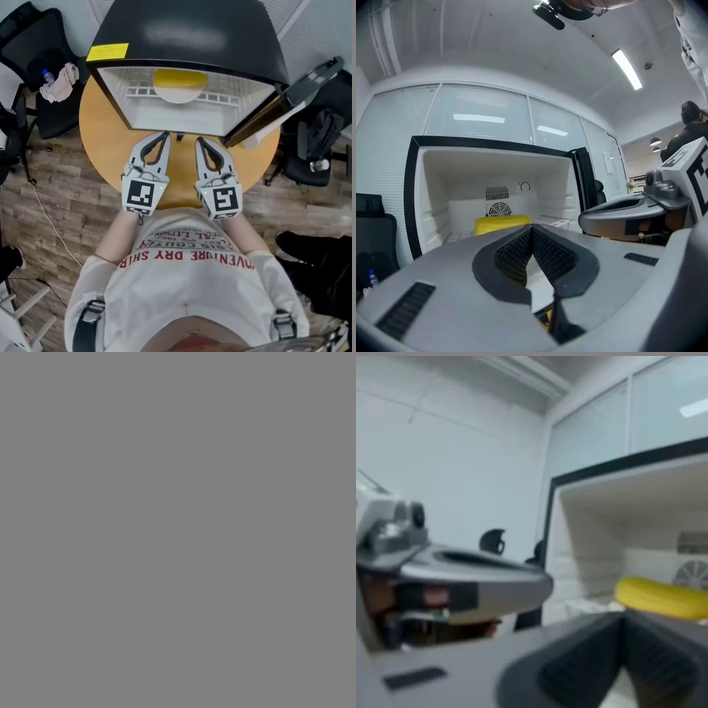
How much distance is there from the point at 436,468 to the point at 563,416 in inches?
49.62

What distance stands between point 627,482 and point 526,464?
203.4cm

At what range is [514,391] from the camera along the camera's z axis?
2.159m

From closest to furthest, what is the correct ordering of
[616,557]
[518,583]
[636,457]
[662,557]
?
[518,583] → [636,457] → [662,557] → [616,557]

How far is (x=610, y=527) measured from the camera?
39.5 cm

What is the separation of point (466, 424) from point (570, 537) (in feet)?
6.734

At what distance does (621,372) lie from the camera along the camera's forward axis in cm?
113.3

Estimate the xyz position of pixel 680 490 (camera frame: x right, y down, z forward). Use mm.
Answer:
(186, -53, 204)

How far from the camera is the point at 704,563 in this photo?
25.8 cm

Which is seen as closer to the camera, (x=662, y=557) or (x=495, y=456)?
(x=662, y=557)

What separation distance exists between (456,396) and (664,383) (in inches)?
77.16

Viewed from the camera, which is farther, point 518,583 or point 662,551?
point 662,551

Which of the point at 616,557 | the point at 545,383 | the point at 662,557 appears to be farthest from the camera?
the point at 545,383

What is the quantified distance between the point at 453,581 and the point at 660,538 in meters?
0.368

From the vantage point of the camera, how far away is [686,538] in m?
0.295

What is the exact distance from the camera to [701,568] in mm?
261

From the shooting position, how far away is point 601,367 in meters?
1.384

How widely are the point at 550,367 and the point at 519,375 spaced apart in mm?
622

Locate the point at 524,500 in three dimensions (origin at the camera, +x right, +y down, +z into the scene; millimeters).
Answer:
(-87, -318, 2097)

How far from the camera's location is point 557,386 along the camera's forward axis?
1.846 meters

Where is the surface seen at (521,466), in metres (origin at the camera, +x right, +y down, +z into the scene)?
(-0.134, -0.668, 2.123)

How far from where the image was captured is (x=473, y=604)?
0.438ft
